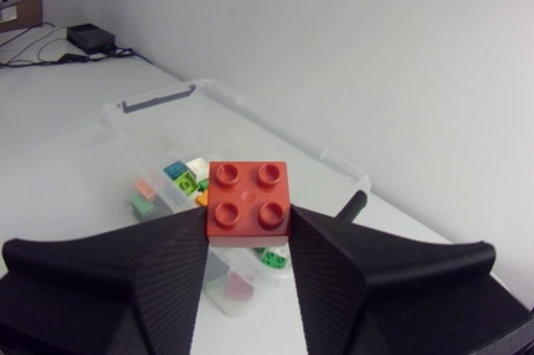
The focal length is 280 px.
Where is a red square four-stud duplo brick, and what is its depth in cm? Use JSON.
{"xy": [247, 202], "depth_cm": 10.1}
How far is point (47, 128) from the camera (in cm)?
49.1
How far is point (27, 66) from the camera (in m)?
0.687
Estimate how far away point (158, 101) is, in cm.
36.5
